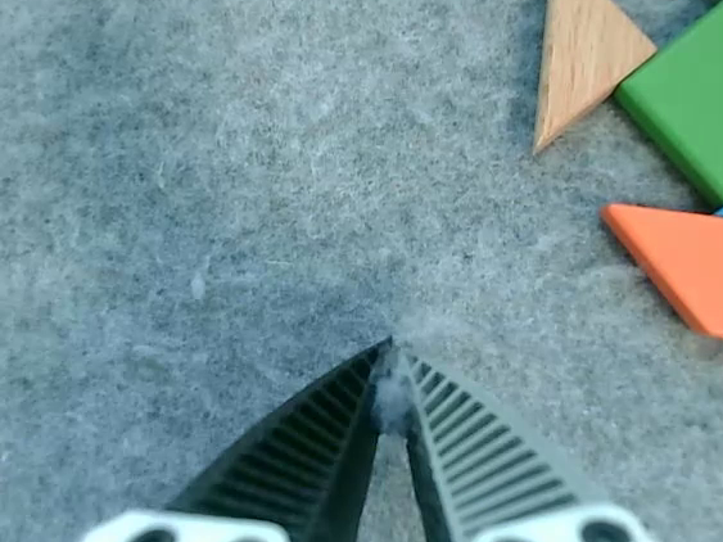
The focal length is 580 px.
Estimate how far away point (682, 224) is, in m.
0.120
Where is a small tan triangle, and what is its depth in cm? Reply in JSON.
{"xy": [595, 44], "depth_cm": 12.7}
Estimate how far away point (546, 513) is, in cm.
7.9
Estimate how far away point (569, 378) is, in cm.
12.9
